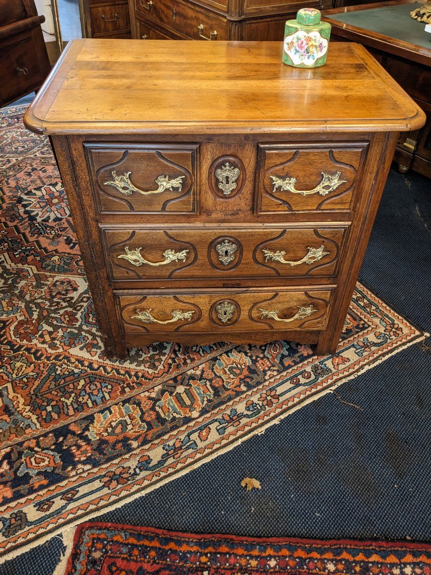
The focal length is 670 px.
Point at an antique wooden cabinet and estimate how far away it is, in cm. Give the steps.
Position in the image: (220, 183)
Opposite edges: (28, 126), (375, 206)
Size in pixels = sqrt((375 - 28)**2 + (206 - 126)**2) = 356 px
True size ~ 83.4 cm
Depth = focal length * true size / size in pixels = 670 * 83.4 / 356 = 157.0 cm
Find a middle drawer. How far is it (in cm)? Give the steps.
Position in the image: (223, 252)
Opposite edges: (106, 254), (341, 250)
Size in pixels = sqrt((341 - 106)**2 + (254 - 250)**2) = 235 px
True size ~ 57.2 cm
Depth = focal length * true size / size in pixels = 670 * 57.2 / 235 = 163.1 cm
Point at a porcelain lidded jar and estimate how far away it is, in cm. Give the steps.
Position in the image: (306, 40)
Opposite edges: (300, 67), (312, 8)
Size in pixels = sqrt((312 - 300)**2 + (67 - 8)**2) = 60 px
True size ~ 14.4 cm
Depth = focal length * true size / size in pixels = 670 * 14.4 / 60 = 160.8 cm
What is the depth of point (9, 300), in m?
2.11
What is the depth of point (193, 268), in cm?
165.7
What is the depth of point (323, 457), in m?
1.66
